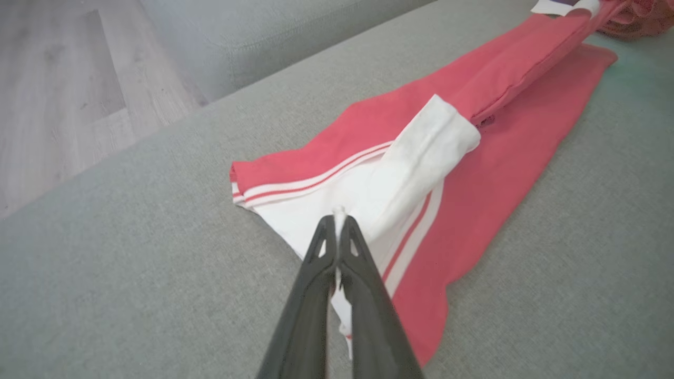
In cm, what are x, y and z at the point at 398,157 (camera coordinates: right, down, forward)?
(3.9, -2.8, 16.3)

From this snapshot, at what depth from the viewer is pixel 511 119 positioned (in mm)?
221

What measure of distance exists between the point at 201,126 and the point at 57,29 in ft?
6.759

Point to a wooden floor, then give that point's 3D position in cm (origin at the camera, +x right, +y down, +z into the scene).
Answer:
[53, 78], at (-128.1, -55.4, 108.1)

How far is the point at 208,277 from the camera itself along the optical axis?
0.611 feet

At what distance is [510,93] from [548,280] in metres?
0.151

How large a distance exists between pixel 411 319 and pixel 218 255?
14.4 cm

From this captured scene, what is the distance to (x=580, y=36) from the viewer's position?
0.742 ft

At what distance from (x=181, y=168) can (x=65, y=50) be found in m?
1.737

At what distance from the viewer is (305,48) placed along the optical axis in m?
0.490

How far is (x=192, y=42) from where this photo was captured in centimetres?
51.6

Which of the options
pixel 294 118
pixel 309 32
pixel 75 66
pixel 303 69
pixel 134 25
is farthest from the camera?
pixel 134 25

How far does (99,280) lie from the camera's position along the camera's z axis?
194 millimetres

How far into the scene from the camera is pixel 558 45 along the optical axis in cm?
22.0

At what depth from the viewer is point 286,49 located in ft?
1.558

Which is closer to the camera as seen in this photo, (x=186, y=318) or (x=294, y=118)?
(x=186, y=318)

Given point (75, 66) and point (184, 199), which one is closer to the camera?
point (184, 199)

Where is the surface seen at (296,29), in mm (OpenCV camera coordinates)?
(-75, -322, 475)
